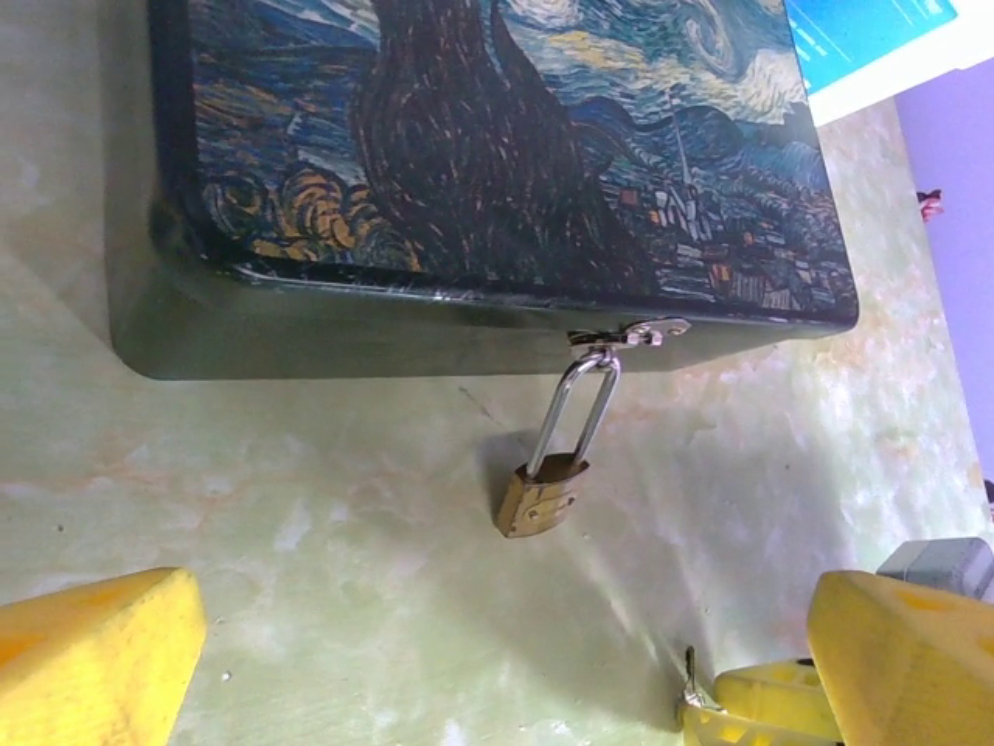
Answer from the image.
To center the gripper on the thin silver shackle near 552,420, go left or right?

right

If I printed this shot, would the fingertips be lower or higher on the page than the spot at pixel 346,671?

higher

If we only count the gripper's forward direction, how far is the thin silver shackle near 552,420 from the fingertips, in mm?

93 mm

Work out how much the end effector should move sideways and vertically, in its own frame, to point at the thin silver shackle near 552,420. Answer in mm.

right: 14 mm and down: 35 mm

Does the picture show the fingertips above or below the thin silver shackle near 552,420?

below

